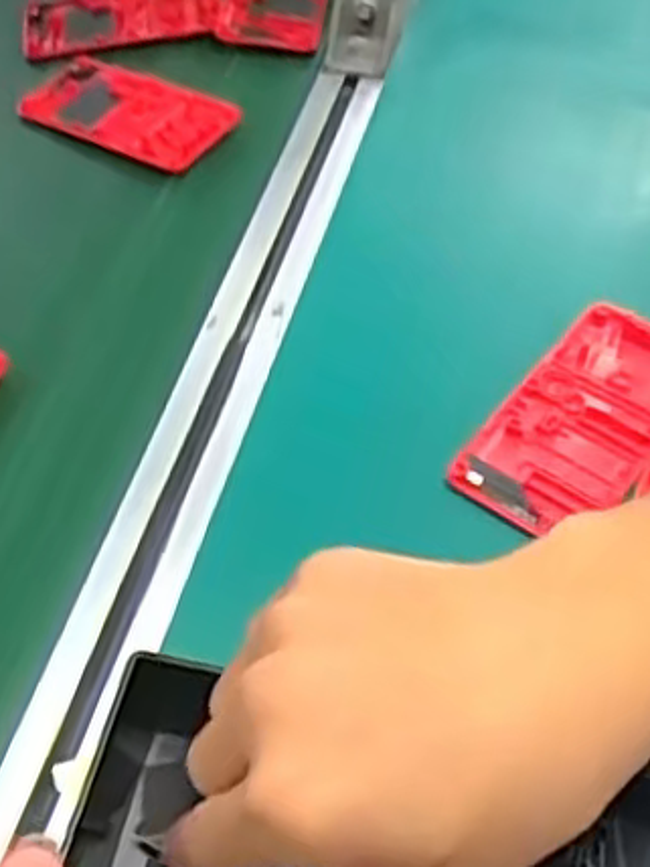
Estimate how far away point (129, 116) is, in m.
0.649
